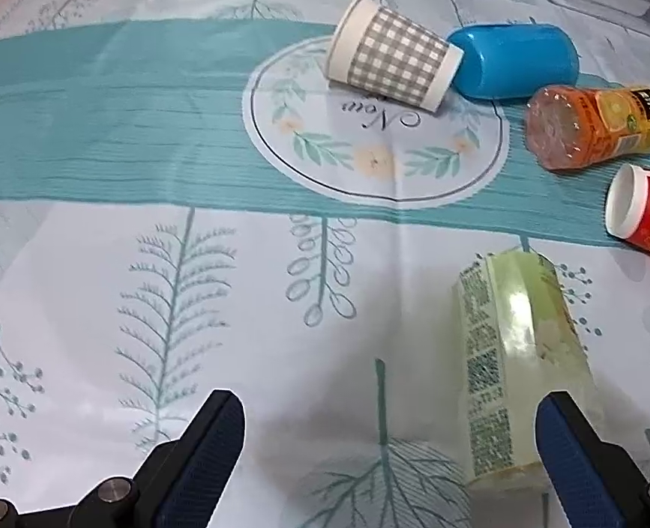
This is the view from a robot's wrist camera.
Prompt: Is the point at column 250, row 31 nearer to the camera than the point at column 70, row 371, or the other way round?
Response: The point at column 70, row 371

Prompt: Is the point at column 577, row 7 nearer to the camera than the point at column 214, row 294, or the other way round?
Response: The point at column 214, row 294

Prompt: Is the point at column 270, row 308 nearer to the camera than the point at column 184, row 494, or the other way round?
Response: The point at column 184, row 494

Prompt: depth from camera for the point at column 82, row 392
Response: 20.8cm

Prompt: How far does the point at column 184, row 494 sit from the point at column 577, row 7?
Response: 67.0cm

